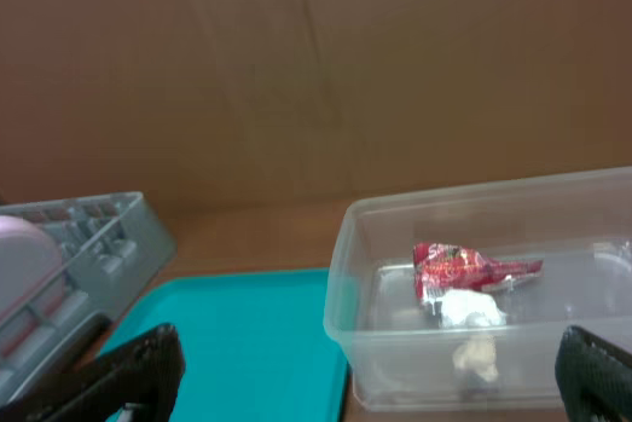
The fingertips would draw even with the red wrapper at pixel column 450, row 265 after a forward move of 28.5 centimeters.
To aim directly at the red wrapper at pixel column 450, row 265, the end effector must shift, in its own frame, down.
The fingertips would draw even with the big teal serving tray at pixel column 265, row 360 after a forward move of 23.5 centimeters.
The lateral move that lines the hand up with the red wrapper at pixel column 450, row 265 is 8.7 centimeters right.
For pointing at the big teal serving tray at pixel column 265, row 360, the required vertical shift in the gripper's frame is down.
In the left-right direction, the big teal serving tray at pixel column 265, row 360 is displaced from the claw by 11.0 centimeters left.
